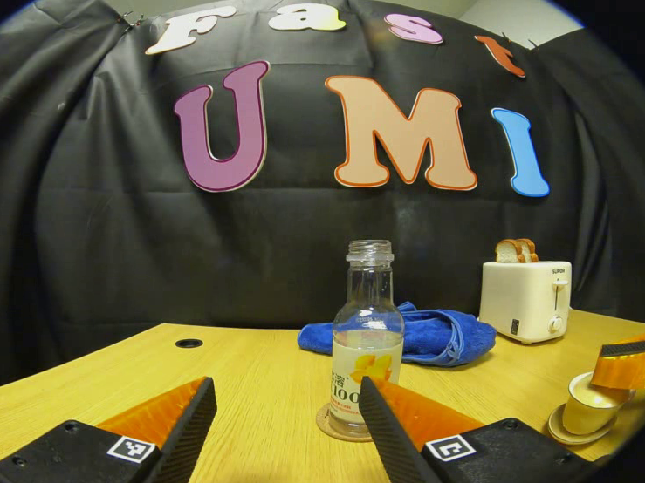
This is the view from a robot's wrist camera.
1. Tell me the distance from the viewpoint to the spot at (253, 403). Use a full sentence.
The spot at (253, 403) lies at roughly 0.245m from the camera.
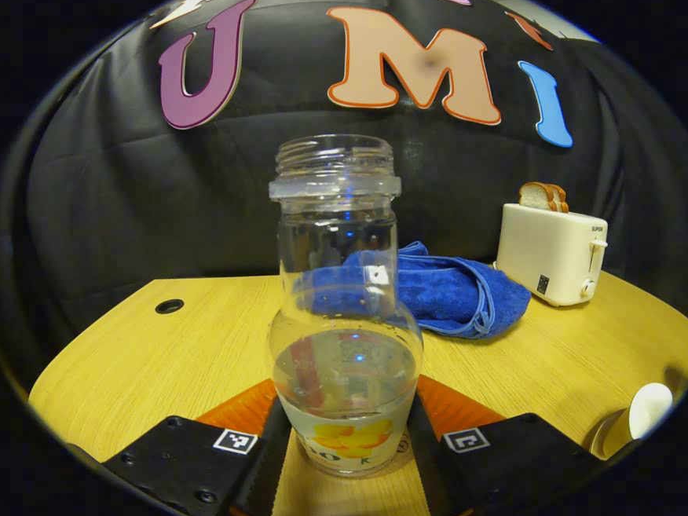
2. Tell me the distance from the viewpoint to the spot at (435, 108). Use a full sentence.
The spot at (435, 108) lies at roughly 0.356m from the camera.
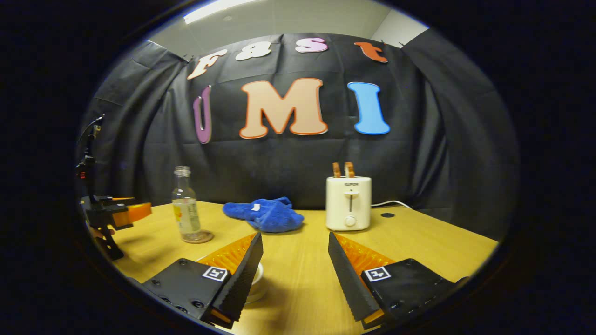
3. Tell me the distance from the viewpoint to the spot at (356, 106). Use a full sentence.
The spot at (356, 106) lies at roughly 0.584m from the camera.
